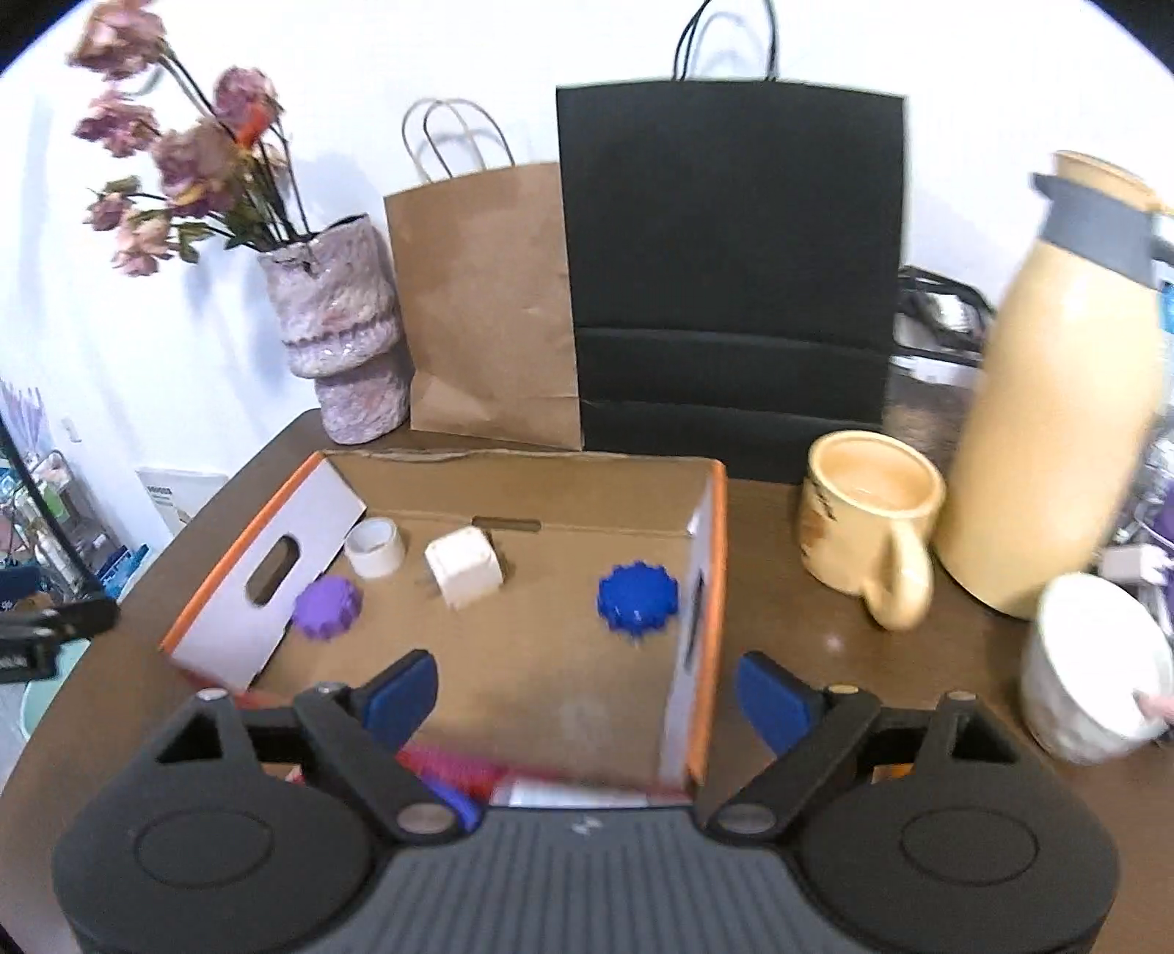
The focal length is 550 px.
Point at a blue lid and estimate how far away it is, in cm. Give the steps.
Location: (637, 597)
Edge pixels: (597, 599), (677, 599)
Size in the image = 677 - 597 = 80 px
Real size: about 5.1 cm
Depth = focal length * real size / size in the image = 550 * 5.1 / 80 = 35.1 cm
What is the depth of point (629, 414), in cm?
45.4
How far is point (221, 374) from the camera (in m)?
0.71
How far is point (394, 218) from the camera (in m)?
0.46
